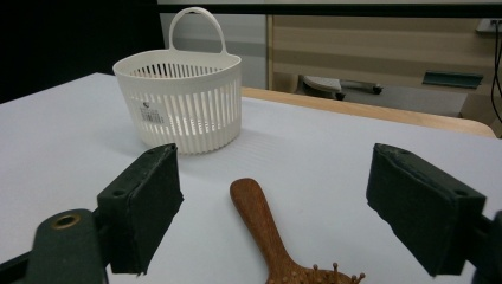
Compared with 51 mm, is the handle at pixel (246, 193) narrower?
[A] Yes
[B] No
-> [A]
Compared to the basket at pixel (180, 85), which way vertically is the handle at pixel (246, 193) in the image, down or up?
[A] up
[B] down
-> [B]
If the wooden hairbrush at pixel (287, 272) stays put, which way does the basket at pixel (180, 85) go to reach it, right or left?
[A] left
[B] right
-> [B]
To get the basket at pixel (180, 85) over to the wooden hairbrush at pixel (287, 272), would it have to move closer to the camera or farther from the camera?
[A] farther
[B] closer
-> [B]
the move from the wooden hairbrush at pixel (287, 272) to the handle at pixel (246, 193) in camera left/right, up/down, forward/back?
[A] left: 27 mm, up: 37 mm, forward: 72 mm
[B] right: 27 mm, down: 37 mm, forward: 72 mm
[C] left: 27 mm, down: 37 mm, forward: 72 mm
[D] right: 27 mm, up: 37 mm, forward: 72 mm
-> [A]
